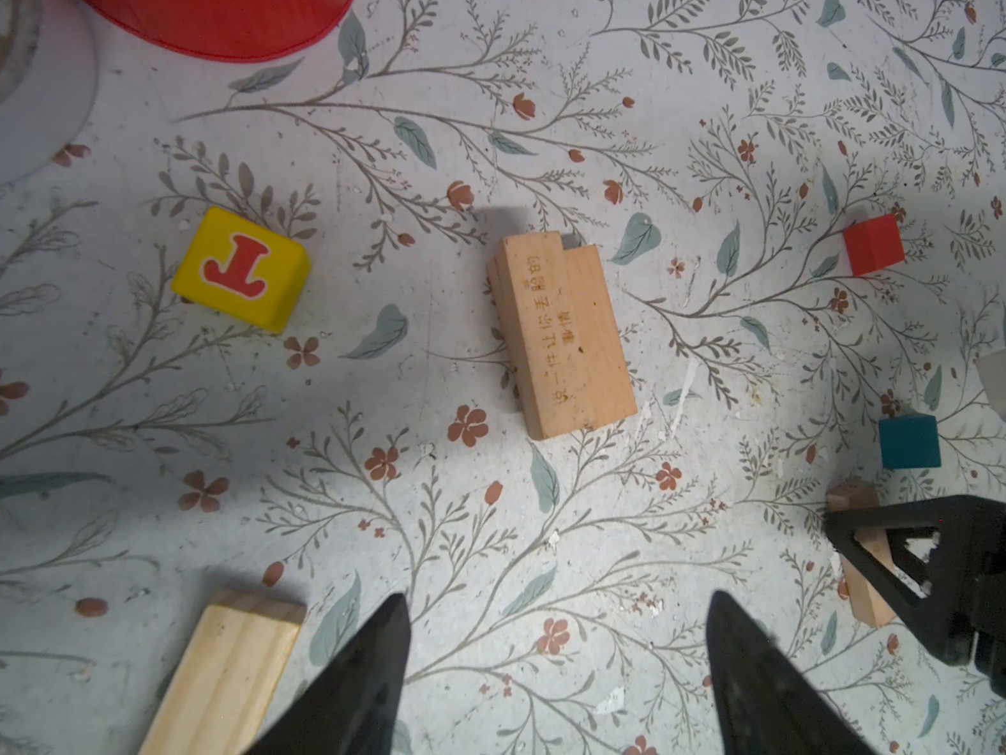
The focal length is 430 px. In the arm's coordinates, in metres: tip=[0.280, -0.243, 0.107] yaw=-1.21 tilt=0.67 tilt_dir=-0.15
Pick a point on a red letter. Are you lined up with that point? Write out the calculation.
Red letter: pixel (226, 274)
Spot straight below the gripper: (471, 525)
Offset right in the picture ≈ -0.085 m
Offset up in the picture ≈ 0.086 m
Picture right, in the arm's axes = (cos(yaw), sin(yaw)) = (cos(-1.21), sin(-1.21)) = (0.353, -0.936)
Picture up, in the arm's axes = (-sin(yaw), cos(yaw)) = (0.936, 0.353)
Move = offset right · picture right + offset up · picture up = -0.085 · (0.353, -0.936) + 0.086 · (0.936, 0.353) = (0.050, 0.110) m
Target = tip + move = (0.280, -0.243) + (0.050, 0.110) = (0.330, -0.133) m
Length of the move = √(0.050² + 0.110²) = 0.121 m
Lined up (within 0.02 m)? 0.121 ≥ 0.02, so no
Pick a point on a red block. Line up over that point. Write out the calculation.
Red block: pixel (873, 239)
Spot straight below the gripper: (471, 525)
Offset right in the picture ≈ 0.243 m
Offset up in the picture ≈ 0.145 m
Picture right, in the arm's axes = (cos(yaw), sin(yaw)) = (cos(-1.21), sin(-1.21)) = (0.353, -0.936)
Picture up, in the arm's axes = (-sin(yaw), cos(yaw)) = (0.936, 0.353)
Move = offset right · picture right + offset up · picture up = 0.243 · (0.353, -0.936) + 0.145 · (0.936, 0.353) = (0.221, -0.176) m
Target = tip + move = (0.280, -0.243) + (0.221, -0.176) = (0.501, -0.419) m
Length of the move = √(0.221² + (-0.176)²) = 0.283 m
Lined up already (within 0.02 m)? 0.283 ≥ 0.02, so no
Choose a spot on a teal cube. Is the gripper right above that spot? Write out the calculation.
Teal cube: pixel (908, 434)
Spot straight below the gripper: (471, 525)
Offset right in the picture ≈ 0.275 m
Offset up in the picture ≈ 0.032 m
Picture right, in the arm's axes = (cos(yaw), sin(yaw)) = (cos(-1.21), sin(-1.21)) = (0.353, -0.936)
Picture up, in the arm's axes = (-sin(yaw), cos(yaw)) = (0.936, 0.353)
Move = offset right · picture right + offset up · picture up = 0.275 · (0.353, -0.936) + 0.032 · (0.936, 0.353) = (0.127, -0.246) m
Target = tip + move = (0.280, -0.243) + (0.127, -0.246) = (0.407, -0.489) m
Length of the move = √(0.127² + (-0.246)²) = 0.277 m
Lined up (within 0.02 m)? 0.277 ≥ 0.02, so no
